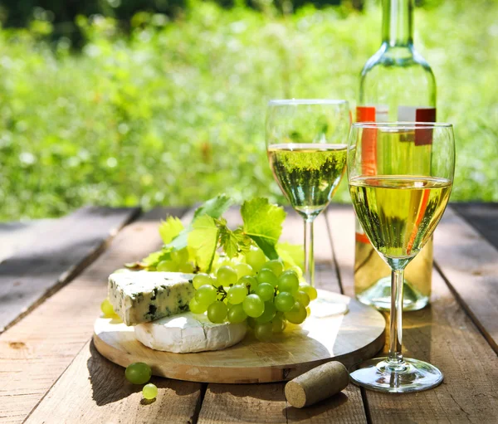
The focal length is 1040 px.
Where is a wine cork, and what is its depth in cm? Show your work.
Location: (317, 384)
Opposite edges: (286, 397), (347, 370)
Span in pixels = sqrt((347 - 286)^2 + (397 - 370)^2) = 67 px
Real span: about 4.2 cm
Depth = focal length * real span / span in pixels = 1040 * 4.2 / 67 = 65.2 cm
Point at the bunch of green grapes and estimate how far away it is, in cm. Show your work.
Location: (254, 294)
Opposite edges: (196, 289), (315, 298)
Span in pixels = sqrt((315 - 196)^2 + (298 - 289)^2) = 119 px
Real span: about 8.6 cm
Depth = focal length * real span / span in pixels = 1040 * 8.6 / 119 = 75.2 cm
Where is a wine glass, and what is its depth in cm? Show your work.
Location: (400, 224)
Opposite edges: (395, 391), (400, 122)
Span in pixels = sqrt((400 - 395)^2 + (391 - 122)^2) = 269 px
Real span: about 17.7 cm
Depth = focal length * real span / span in pixels = 1040 * 17.7 / 269 = 68.4 cm
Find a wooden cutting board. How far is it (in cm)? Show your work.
Location: (253, 353)
Opposite edges: (104, 355), (383, 338)
Span in pixels = sqrt((383 - 104)^2 + (355 - 338)^2) = 280 px
Real span: about 19.7 cm
Depth = focal length * real span / span in pixels = 1040 * 19.7 / 280 = 73.2 cm
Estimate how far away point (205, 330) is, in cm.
72.9
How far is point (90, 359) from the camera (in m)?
0.749
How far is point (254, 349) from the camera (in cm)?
73.6
